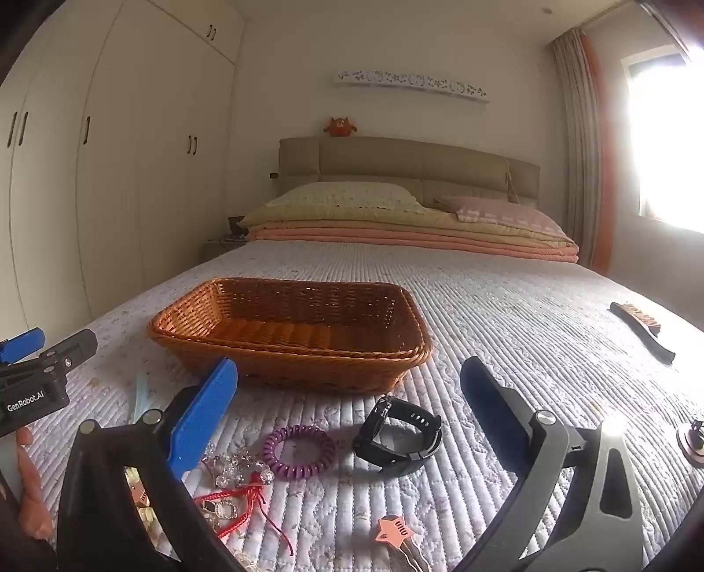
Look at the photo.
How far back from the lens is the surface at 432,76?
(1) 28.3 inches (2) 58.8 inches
2

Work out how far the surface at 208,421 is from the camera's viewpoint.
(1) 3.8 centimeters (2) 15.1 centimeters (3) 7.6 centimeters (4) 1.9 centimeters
3

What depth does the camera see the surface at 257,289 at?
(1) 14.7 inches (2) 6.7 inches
1

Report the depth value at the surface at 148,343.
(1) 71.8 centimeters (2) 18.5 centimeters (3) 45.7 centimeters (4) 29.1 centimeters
4

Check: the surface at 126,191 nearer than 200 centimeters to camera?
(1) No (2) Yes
2

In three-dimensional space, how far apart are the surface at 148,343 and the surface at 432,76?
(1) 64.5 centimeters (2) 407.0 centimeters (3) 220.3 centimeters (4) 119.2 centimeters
3

